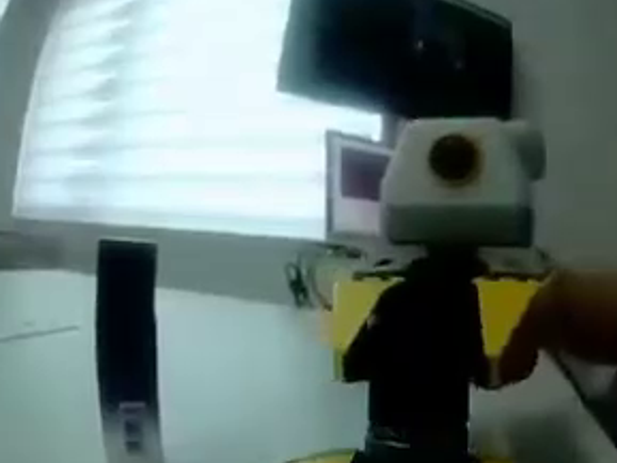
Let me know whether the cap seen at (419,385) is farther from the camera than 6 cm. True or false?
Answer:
true
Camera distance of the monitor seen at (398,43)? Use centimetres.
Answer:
Depth: 99 cm.
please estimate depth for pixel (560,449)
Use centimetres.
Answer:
Close to 25 cm.
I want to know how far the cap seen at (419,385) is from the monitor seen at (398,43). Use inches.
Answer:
My estimate is 40 in.
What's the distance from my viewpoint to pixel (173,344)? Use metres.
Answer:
Somewhere near 0.49 m.
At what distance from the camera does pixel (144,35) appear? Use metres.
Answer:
About 1.67 m from the camera.
